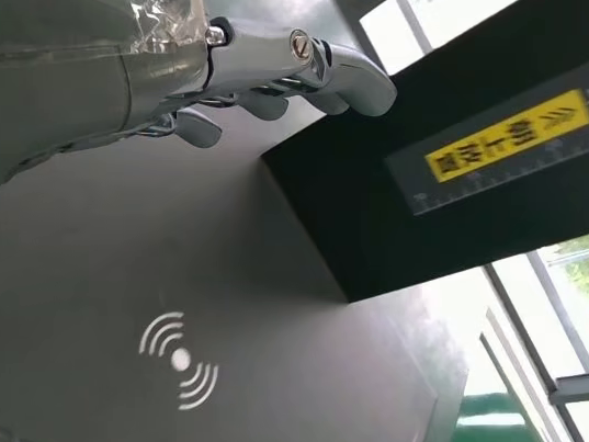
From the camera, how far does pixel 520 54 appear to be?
0.870ft

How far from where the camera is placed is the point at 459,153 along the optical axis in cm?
30.6

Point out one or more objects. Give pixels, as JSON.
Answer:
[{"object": "white wireless symbol", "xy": [179, 359]}]

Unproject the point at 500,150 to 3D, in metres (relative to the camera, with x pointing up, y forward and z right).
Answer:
(0.043, 0.293, 0.125)

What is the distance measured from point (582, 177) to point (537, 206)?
0.030 m

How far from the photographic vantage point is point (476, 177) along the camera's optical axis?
1.007ft

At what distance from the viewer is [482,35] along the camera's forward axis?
0.271 meters

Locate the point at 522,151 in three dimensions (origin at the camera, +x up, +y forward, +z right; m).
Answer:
(0.041, 0.287, 0.136)

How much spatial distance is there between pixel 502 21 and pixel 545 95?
0.048 m

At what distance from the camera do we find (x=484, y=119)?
0.950ft

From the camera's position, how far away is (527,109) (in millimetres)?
276

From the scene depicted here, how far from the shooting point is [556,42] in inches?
10.03

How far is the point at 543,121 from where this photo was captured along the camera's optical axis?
0.274m
